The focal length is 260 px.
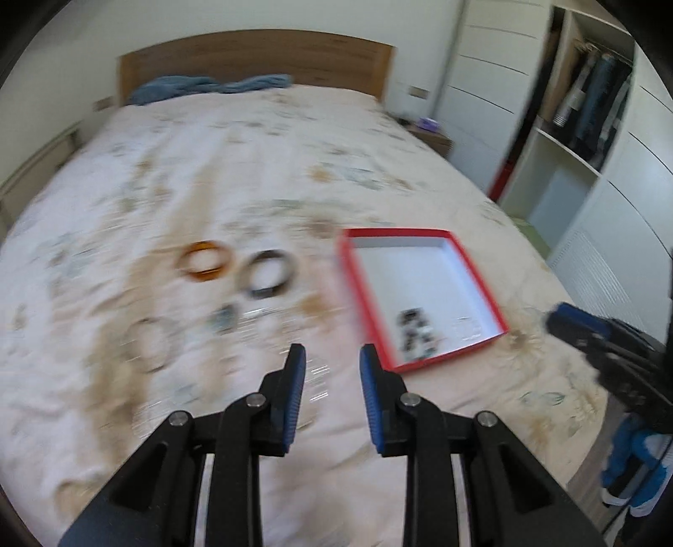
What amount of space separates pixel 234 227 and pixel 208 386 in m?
0.256

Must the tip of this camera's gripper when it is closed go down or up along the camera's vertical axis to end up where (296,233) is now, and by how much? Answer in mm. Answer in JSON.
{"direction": "up", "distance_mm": 113}

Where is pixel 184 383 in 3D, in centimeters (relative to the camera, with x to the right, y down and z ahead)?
(-16.3, 10.9, 23.3)

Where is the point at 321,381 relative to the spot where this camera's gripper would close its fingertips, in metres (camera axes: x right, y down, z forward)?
(-0.012, 0.072, 0.137)

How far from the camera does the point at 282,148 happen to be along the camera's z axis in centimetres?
63.3

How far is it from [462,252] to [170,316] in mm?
447

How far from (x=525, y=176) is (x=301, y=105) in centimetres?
140.1

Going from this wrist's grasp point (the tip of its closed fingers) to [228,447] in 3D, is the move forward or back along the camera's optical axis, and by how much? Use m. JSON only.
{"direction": "back", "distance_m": 0.075}

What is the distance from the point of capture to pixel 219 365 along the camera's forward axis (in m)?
0.258

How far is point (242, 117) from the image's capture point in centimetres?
81.0

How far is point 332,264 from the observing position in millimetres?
376

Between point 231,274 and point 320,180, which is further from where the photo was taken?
point 320,180

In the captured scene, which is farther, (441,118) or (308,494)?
(441,118)

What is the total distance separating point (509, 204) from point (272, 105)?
1.528 m

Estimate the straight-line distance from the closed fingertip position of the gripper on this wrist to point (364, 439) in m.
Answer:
0.160

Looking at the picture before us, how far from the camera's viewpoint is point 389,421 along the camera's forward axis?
0.072 metres

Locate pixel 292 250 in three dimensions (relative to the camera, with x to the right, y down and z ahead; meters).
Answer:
(-0.060, -0.048, 0.370)

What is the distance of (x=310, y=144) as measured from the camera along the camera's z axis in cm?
68.1

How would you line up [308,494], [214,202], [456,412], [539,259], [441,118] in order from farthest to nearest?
[441,118] → [539,259] → [214,202] → [456,412] → [308,494]

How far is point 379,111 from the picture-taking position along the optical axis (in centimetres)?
119.1

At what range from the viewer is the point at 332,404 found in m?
0.251

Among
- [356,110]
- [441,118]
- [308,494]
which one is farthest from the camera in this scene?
[441,118]

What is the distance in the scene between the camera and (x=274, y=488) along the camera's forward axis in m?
0.173

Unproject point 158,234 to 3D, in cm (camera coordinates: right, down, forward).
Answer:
(-26.9, -7.5, 32.6)

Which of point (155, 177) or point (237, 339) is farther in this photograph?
point (155, 177)

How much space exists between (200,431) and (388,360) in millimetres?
221

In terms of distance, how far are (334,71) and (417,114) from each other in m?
0.799
